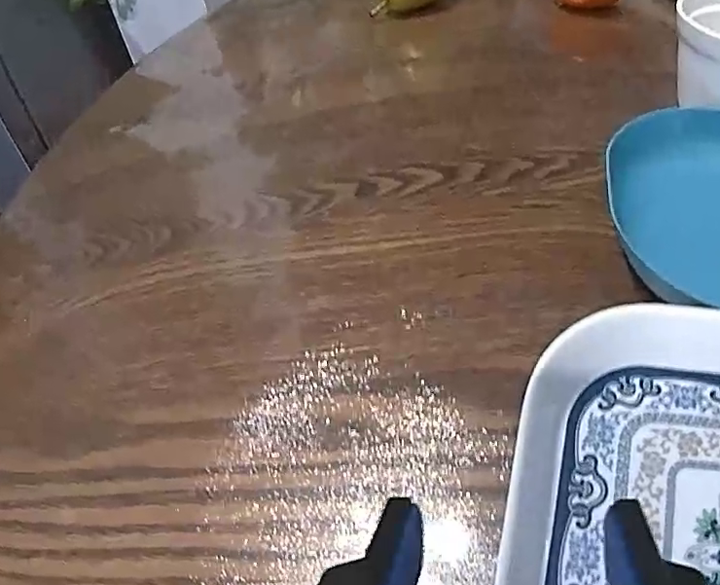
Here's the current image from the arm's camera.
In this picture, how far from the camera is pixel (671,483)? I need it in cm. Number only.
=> 14.9
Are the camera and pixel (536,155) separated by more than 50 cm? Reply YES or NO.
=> NO
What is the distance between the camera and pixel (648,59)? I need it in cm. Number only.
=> 32.2
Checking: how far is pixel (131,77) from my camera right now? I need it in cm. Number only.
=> 50.3
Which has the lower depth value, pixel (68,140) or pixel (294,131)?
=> pixel (294,131)
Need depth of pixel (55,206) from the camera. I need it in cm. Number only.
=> 37.8
